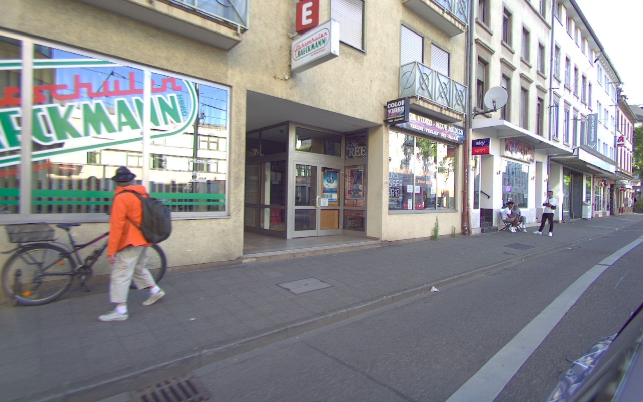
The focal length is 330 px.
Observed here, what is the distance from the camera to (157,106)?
5.30 meters

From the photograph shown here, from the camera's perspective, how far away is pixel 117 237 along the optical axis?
11.8ft

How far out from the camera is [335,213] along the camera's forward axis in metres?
10.0

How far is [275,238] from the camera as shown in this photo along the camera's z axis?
8.47 meters

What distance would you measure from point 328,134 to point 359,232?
3245 millimetres

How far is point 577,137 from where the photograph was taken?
23.1 metres

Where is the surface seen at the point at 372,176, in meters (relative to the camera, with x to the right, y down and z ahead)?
(1.55, -0.57, 9.31)

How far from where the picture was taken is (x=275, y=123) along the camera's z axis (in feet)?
30.3

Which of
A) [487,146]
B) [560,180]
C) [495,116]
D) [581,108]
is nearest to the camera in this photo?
[487,146]

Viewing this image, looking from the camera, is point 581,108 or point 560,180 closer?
point 560,180

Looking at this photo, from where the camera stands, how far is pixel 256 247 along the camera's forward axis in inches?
273

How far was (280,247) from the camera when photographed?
694cm

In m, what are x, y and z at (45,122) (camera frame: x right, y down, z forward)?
(-3.73, -0.99, 4.56)

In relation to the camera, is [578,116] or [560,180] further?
[578,116]

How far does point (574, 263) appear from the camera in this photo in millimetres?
7917

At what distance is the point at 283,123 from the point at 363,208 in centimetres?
326

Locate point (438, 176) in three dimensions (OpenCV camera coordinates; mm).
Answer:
(4077, -686, 11175)

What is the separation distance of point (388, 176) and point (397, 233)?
1.62 metres

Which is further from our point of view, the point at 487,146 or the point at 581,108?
the point at 581,108

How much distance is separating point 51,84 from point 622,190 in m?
47.9

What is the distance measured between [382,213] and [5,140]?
7579mm

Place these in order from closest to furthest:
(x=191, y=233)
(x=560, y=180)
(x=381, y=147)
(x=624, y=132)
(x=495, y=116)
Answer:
(x=191, y=233)
(x=381, y=147)
(x=495, y=116)
(x=560, y=180)
(x=624, y=132)

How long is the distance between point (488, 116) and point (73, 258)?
12.4 meters
